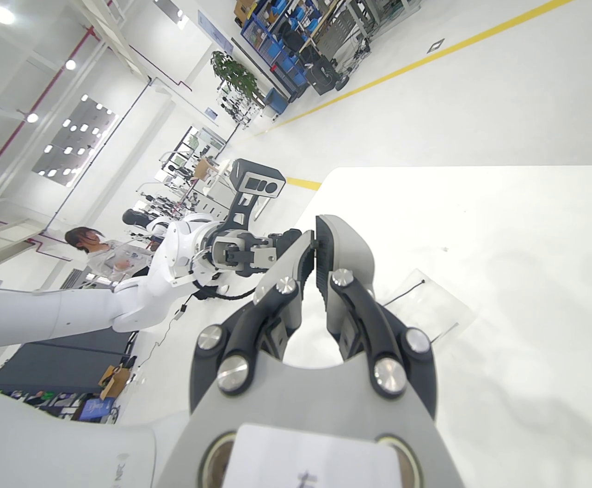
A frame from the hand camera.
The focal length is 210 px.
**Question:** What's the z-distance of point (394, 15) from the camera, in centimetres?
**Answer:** 303.4 centimetres

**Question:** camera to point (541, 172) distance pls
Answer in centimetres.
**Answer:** 32.8 centimetres

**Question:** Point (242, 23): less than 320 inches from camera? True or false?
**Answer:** true

